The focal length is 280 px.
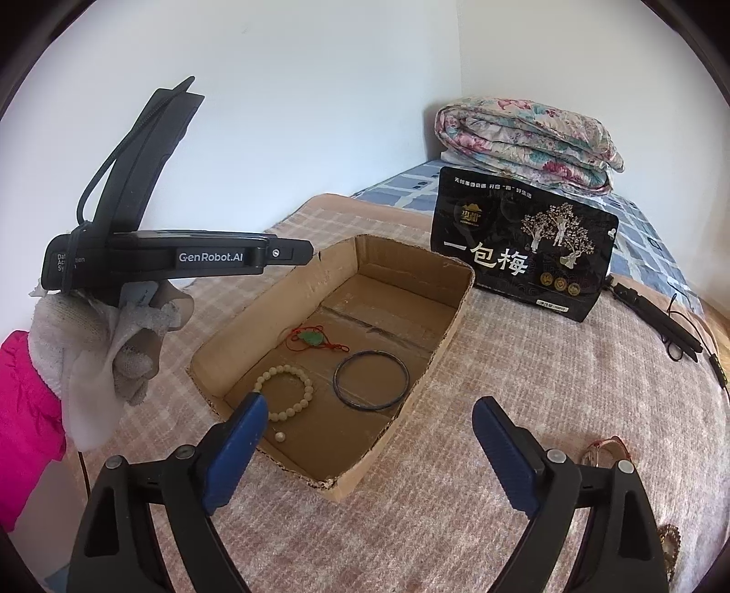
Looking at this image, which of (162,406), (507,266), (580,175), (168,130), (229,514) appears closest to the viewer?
(168,130)

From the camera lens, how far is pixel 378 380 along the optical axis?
262 mm

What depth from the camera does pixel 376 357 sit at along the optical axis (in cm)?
28.2

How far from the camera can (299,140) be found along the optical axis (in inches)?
19.81

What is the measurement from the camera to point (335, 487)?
13.9 centimetres

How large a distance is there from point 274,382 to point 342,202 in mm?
457

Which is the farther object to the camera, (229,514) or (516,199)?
(516,199)

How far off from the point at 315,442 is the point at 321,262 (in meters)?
0.206

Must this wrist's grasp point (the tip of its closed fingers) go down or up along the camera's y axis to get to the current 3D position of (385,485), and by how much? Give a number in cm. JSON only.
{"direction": "down", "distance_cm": 9.4}

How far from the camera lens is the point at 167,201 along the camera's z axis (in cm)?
33.4

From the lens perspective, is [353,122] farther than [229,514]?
Yes

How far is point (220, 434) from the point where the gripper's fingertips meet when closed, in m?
0.072

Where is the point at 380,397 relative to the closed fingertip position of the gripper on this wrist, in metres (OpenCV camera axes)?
(0.011, 0.036, 0.119)

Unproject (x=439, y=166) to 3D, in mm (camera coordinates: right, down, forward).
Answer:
(275, -579, 941)

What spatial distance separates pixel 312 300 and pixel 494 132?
0.971 m

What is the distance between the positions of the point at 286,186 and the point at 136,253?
0.517 metres

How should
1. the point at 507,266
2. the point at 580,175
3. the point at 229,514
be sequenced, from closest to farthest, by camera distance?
1. the point at 229,514
2. the point at 507,266
3. the point at 580,175

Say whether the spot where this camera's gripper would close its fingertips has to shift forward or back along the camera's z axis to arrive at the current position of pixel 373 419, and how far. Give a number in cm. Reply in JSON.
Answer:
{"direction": "forward", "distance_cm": 10.2}

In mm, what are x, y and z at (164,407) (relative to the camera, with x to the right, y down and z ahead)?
(-233, 103, 248)

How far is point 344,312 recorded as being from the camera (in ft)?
1.083

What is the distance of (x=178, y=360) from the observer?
0.295 metres

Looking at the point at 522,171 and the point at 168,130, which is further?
the point at 522,171

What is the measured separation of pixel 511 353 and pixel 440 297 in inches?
4.28

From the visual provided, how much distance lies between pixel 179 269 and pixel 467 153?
1105mm

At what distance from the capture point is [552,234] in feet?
0.891

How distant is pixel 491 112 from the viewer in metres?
0.734

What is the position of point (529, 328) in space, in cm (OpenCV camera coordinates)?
(19.5, 1.3, 29.9)
